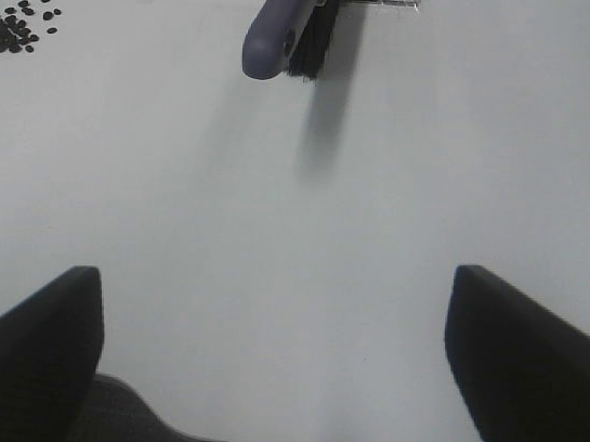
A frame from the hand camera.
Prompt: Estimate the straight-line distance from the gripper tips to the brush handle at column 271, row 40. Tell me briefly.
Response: 23.2 centimeters, roughly.

